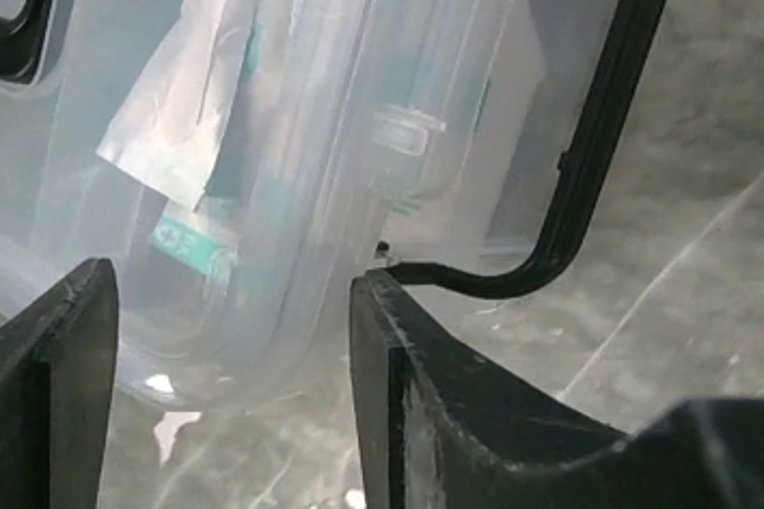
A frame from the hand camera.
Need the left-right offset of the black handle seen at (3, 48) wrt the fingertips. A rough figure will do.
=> 5 centimeters left
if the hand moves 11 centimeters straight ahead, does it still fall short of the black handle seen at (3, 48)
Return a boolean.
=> False
